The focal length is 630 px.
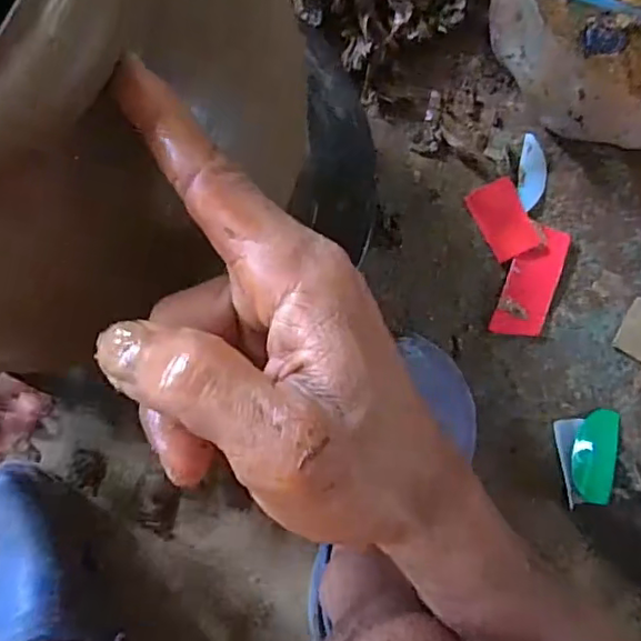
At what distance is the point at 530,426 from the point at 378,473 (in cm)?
42.7

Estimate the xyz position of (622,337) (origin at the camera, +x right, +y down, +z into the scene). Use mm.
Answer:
(290, 15, 585)

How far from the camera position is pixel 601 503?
1.856ft

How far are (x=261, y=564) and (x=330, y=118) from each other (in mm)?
387

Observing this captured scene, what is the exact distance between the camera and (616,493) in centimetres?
57.3

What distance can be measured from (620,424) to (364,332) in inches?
18.91

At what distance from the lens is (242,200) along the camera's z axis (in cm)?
18.6

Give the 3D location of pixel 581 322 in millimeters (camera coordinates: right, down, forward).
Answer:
(249, 2, 581)

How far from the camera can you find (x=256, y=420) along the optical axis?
168 millimetres

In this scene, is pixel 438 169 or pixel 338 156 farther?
pixel 438 169

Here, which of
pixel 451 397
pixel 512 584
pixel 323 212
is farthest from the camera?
pixel 451 397

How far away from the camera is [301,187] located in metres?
0.482

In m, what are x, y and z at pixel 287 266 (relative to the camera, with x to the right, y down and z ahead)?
(-0.009, -0.016, 0.184)

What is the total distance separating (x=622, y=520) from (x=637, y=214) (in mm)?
285

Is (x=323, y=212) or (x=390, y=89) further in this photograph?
(x=390, y=89)

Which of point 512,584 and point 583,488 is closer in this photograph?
point 512,584

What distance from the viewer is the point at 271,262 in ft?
0.609

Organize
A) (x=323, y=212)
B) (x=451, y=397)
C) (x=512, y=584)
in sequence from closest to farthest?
(x=512, y=584), (x=323, y=212), (x=451, y=397)

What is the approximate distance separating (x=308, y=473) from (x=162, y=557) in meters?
0.445

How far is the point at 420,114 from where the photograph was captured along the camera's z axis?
57.5 cm

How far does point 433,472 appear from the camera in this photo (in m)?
0.205

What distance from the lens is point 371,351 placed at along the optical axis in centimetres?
18.8

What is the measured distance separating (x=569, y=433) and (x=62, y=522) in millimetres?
443
